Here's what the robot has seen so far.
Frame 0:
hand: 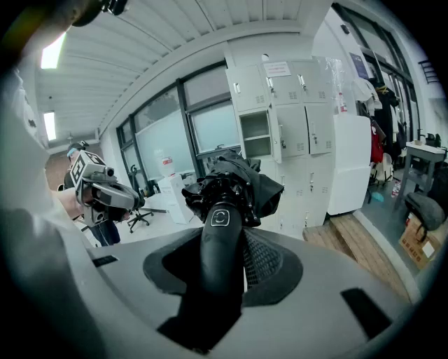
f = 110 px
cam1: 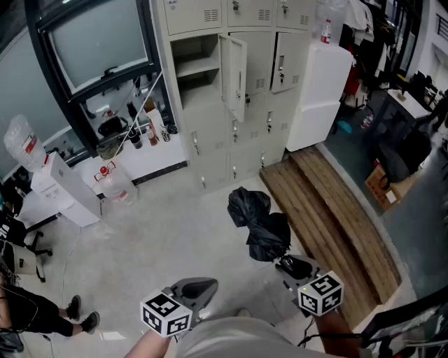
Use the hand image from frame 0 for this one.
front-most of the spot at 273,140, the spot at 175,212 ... the spot at 273,140
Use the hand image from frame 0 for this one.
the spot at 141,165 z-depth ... 239cm
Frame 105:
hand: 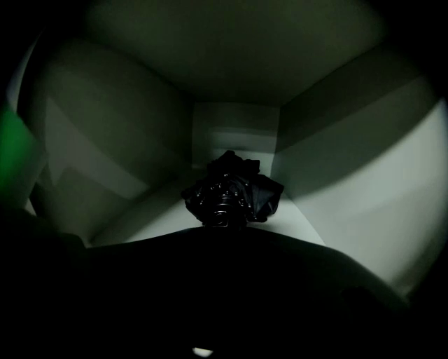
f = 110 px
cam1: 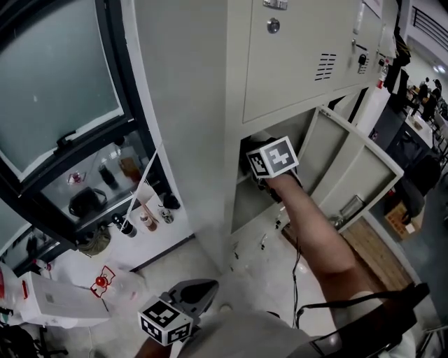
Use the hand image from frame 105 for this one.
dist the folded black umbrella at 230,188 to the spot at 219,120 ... 29cm
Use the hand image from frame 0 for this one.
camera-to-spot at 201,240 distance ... 9cm
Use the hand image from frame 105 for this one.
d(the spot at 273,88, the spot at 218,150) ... 25cm
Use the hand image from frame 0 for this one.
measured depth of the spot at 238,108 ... 83cm
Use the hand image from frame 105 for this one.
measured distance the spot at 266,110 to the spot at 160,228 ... 40cm
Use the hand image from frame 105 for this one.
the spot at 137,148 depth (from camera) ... 14cm
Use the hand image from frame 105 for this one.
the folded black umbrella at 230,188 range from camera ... 12cm
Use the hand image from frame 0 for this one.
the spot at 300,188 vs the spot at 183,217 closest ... the spot at 300,188
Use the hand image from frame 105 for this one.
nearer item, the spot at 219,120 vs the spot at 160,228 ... the spot at 160,228
